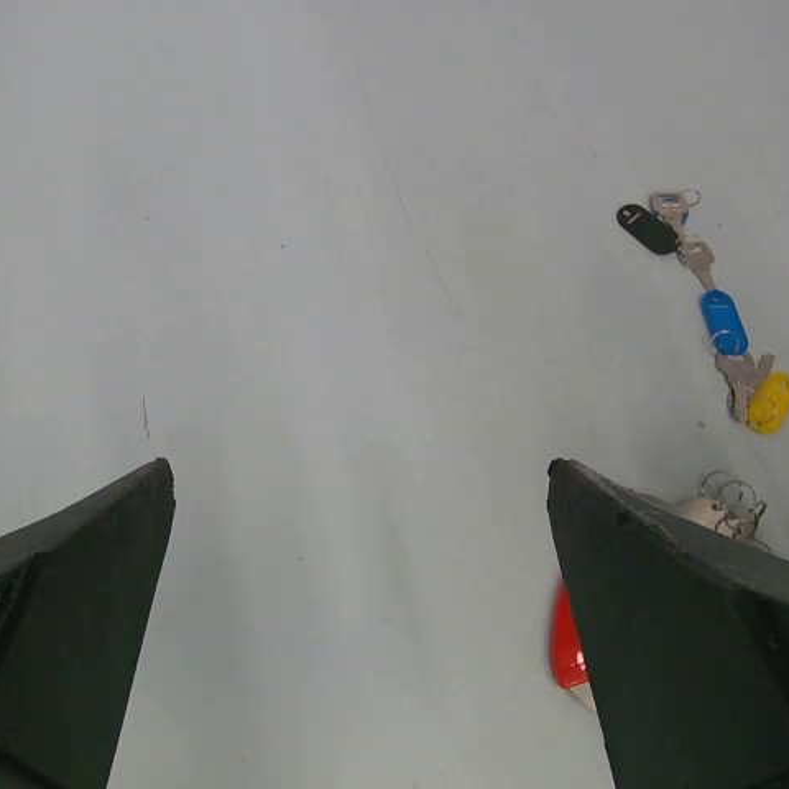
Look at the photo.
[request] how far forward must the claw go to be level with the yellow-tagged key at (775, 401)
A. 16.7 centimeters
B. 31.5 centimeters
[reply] A
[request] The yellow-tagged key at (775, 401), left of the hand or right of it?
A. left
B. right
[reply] B
